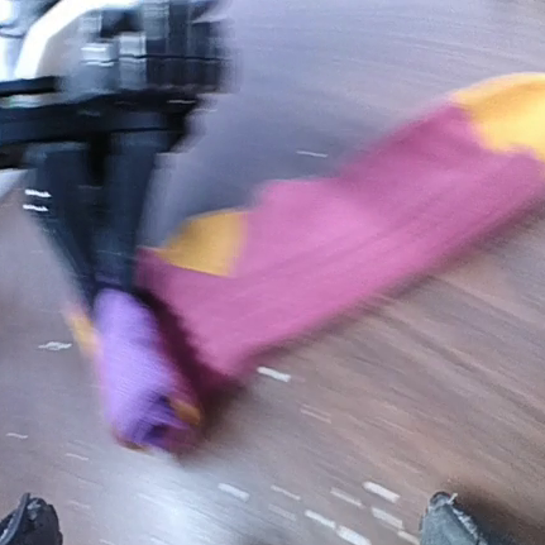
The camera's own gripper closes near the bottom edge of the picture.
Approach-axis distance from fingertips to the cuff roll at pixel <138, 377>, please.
4.9 cm
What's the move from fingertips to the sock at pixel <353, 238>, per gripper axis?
right by 4.3 cm; up by 4.6 cm; forward by 8.7 cm
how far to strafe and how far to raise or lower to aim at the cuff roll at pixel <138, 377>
left by 3.1 cm; up by 1.0 cm
